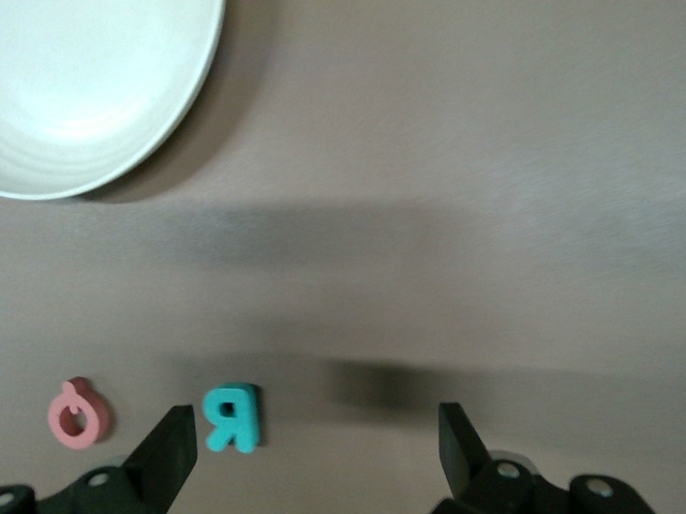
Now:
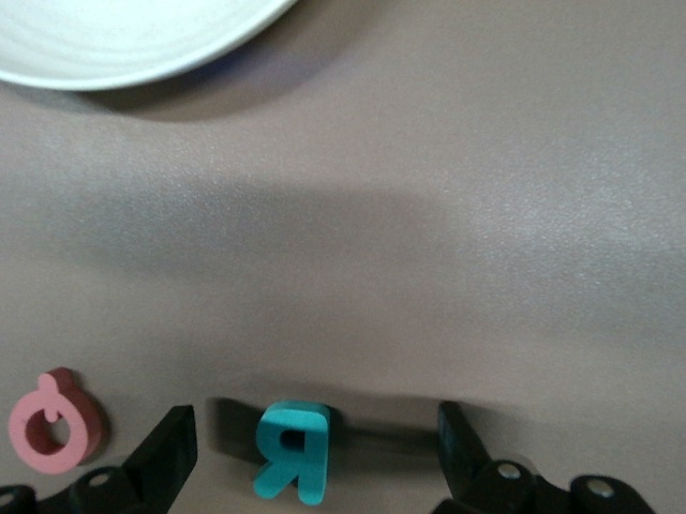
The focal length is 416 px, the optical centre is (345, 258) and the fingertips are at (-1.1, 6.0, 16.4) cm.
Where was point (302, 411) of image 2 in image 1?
[230, 388]
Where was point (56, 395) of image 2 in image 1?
[75, 396]
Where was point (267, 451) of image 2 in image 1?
[212, 418]
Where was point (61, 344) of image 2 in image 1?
[76, 359]
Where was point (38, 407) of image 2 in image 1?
[64, 404]
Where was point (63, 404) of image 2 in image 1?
[81, 401]
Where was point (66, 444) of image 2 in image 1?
[86, 429]
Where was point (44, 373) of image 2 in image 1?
[65, 381]
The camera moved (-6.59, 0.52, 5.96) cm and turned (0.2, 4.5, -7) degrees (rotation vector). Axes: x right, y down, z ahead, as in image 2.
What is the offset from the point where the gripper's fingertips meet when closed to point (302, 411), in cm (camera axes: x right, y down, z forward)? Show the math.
Match in image 1: (230, 388)
Lens distortion: small
With the camera's turn undone = (230, 388) rotated by (-0.2, -4.5, 7) degrees = (178, 376)
Shift in x = 178 − 302 = -124 px
Pixels from centre = 178 − 345 = -167 px
Depth = (focal length × move right − pixels from centre × move ahead) ÷ shift = (416 × (-6.59) − (-167) × 5.96) ÷ (-124) = (-2741.44 − (-995.32)) ÷ (-124) = -1746.12 ÷ (-124) = 14.1 cm
Right of the camera = (x − centre x) × depth ÷ focal length = (302 − 345) × 14.1 ÷ 416 = -1.5 cm
Down from the camera = (y − centre y) × depth ÷ focal length = (411 − 258) × 14.1 ÷ 416 = 5.2 cm
Offset = (right, down, depth) − fingertips = (-1.5, 5.2, 14.1) − (-1.1, 6.0, 16.4) = (-0.4, -0.8, -2.3) cm
Is that point where the fingertips would close? maybe
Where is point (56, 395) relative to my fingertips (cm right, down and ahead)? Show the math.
Match in image 1: (75, 396)
Lens distortion: small
With the camera's turn undone = (75, 396) rotated by (-0.2, -4.5, 7) degrees = (9, 368)
Shift in x = 9 − 56 = -47 px
Pixels from centre = 9 − 345 = -336 px
Depth = (focal length × move right − pixels from centre × move ahead) ÷ shift = (416 × (-6.59) − (-336) × 5.96) ÷ (-47) = (-2741.44 − (-2002.56)) ÷ (-47) = -738.88 ÷ (-47) = 15.7 cm
Right of the camera ≈ -11.1 cm
Down from the camera ≈ 5.2 cm
Offset = (right, down, depth) − fingertips = (-11.1, 5.2, 15.7) − (-1.1, 6.0, 16.4) = (-10.0, -0.8, -0.7) cm
Is that point where the fingertips would close? no
